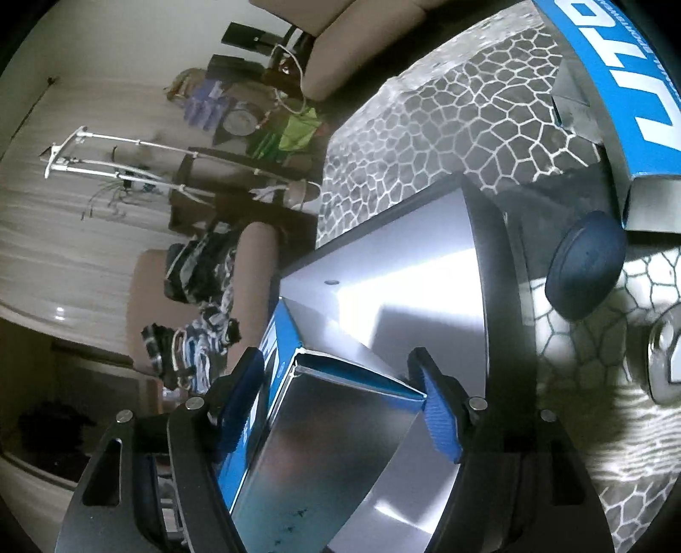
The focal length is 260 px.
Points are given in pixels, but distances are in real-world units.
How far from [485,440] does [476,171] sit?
0.881ft

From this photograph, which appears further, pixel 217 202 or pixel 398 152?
pixel 217 202

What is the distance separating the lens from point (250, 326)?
81.5 cm

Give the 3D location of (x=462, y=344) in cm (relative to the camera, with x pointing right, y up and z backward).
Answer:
(12.0, -5.9, -22.2)

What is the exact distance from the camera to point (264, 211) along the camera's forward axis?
37.33 inches

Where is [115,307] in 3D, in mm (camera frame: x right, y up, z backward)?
(-1244, -143, -1096)

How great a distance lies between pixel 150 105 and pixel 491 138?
2131 millimetres

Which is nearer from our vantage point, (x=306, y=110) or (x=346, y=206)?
(x=346, y=206)

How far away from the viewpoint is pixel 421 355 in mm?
107

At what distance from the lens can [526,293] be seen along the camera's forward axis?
0.17m

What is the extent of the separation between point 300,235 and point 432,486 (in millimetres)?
927

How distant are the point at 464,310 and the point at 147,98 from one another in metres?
2.27

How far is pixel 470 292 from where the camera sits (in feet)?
0.74

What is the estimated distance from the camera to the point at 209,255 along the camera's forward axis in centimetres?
94.2

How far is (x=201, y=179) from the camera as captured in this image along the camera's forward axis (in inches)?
51.86

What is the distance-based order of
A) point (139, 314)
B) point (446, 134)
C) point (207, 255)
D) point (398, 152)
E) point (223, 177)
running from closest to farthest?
point (446, 134) < point (398, 152) < point (207, 255) < point (139, 314) < point (223, 177)

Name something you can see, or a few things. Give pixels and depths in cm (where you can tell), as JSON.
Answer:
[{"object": "patterned cloth", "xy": [426, 123], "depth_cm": 30.1}, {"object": "dark blue lid", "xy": [585, 265]}, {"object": "grey container", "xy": [429, 272], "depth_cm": 26.9}]

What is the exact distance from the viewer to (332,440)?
8.8 cm
